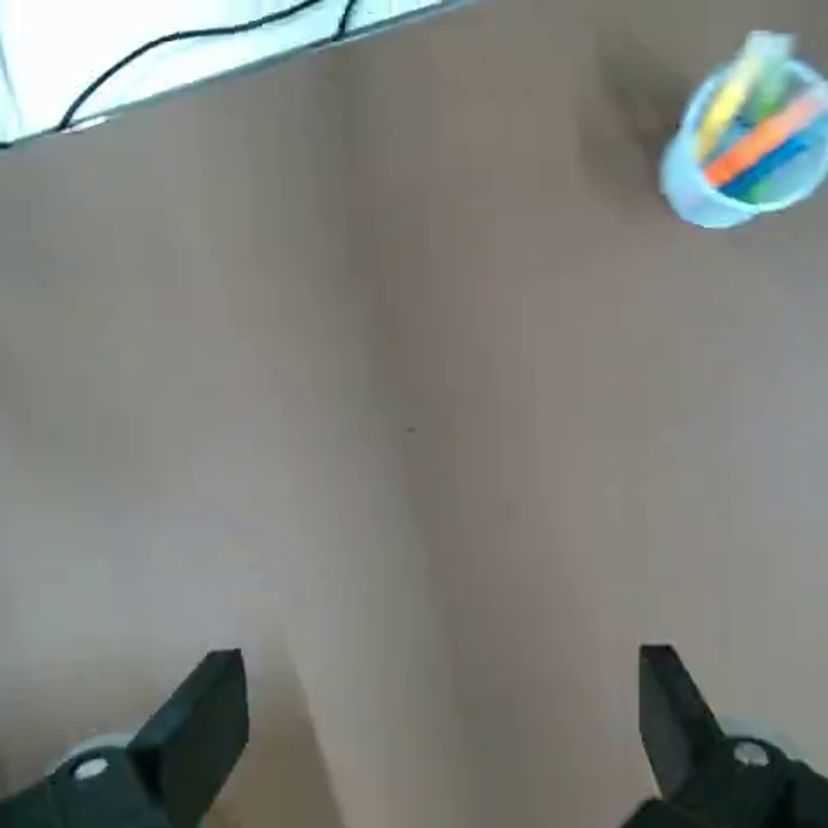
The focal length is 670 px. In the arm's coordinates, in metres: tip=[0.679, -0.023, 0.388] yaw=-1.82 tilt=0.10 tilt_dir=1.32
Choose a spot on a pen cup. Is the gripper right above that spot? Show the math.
Pen cup: at (751, 149)
Spot straight below the gripper: (523, 430)
Gap right in the picture ≈ 0.147 m
Gap up in the picture ≈ 0.190 m
Picture right, in the arm's axes = (cos(yaw), sin(yaw)) = (cos(-1.82), sin(-1.82)) = (-0.247, -0.969)
Picture up, in the arm's axes = (-sin(yaw), cos(yaw)) = (0.969, -0.247)
Move = gap right · picture right + gap up · picture up = 0.147 · (-0.247, -0.969) + 0.190 · (0.969, -0.247) = (0.148, -0.189) m
Target = tip + move = (0.679, -0.023) + (0.148, -0.189) = (0.827, -0.212) m
Distance to move = √(0.148² + (-0.189)²) = 0.240 m
Lined up (within 0.02 m)? 0.240 ≥ 0.02, so no
